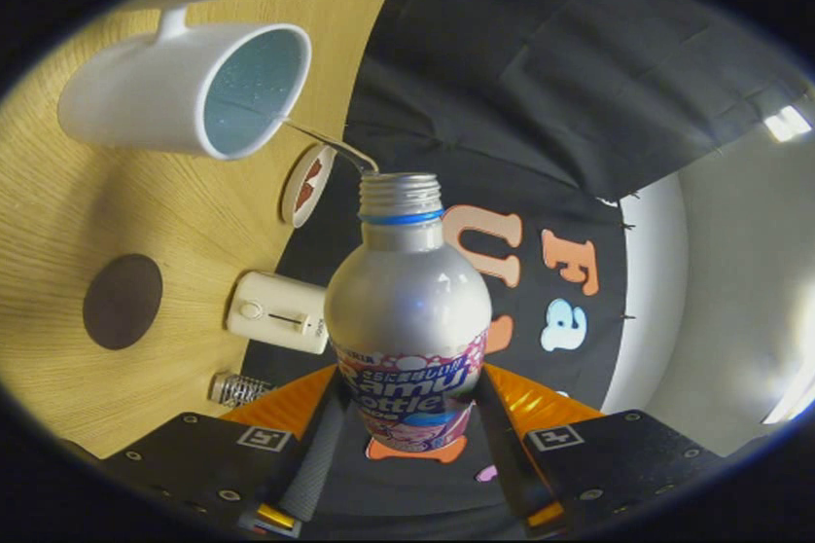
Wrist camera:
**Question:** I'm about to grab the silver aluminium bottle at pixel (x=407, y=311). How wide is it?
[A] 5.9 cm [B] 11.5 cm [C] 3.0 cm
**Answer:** [A] 5.9 cm

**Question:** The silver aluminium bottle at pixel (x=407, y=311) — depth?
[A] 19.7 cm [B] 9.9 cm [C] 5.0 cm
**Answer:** [B] 9.9 cm

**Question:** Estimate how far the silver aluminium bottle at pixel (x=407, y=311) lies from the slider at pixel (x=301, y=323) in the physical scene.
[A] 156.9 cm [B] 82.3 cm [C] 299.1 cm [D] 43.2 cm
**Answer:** [D] 43.2 cm

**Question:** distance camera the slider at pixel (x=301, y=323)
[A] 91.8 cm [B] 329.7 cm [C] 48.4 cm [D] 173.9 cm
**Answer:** [C] 48.4 cm

